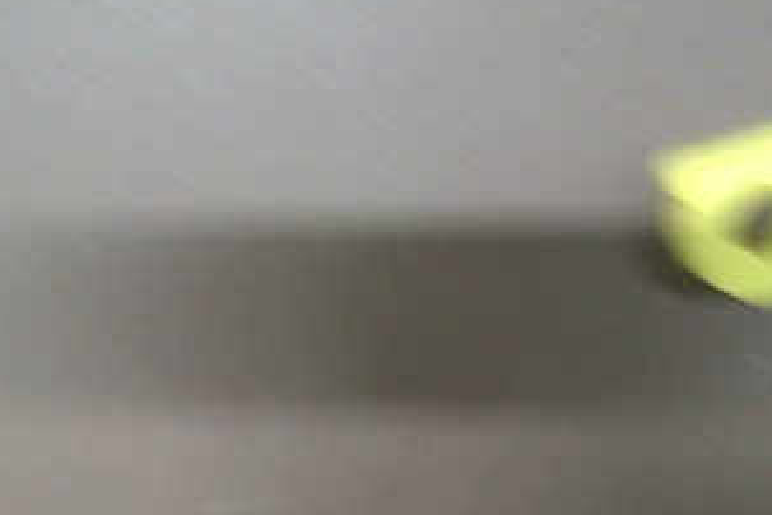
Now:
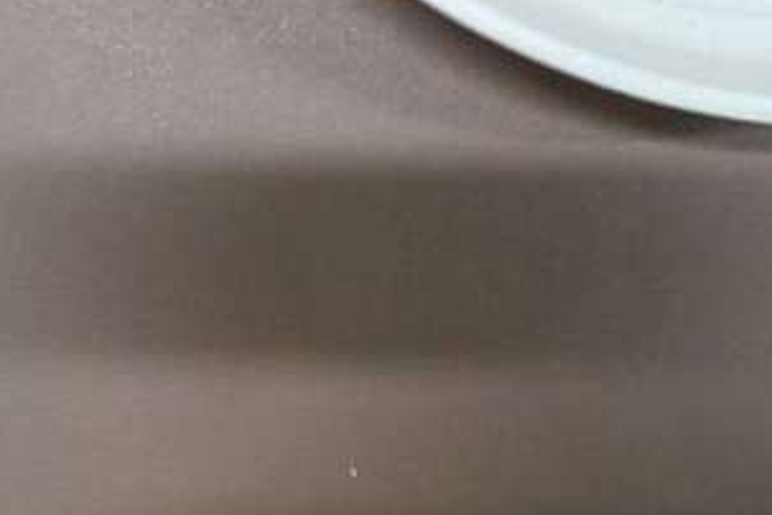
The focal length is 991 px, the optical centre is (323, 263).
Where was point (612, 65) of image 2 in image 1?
out of view
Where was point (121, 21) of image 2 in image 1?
out of view
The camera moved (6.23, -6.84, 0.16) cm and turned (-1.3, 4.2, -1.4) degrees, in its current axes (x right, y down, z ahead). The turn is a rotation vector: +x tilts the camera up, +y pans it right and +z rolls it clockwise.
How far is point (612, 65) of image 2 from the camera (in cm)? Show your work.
In image 1: out of view, so can't triangulate
Depth by eye ≈ 11.9 cm
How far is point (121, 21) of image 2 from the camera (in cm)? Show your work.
In image 1: out of view, so can't triangulate
Depth by eye ≈ 14.2 cm
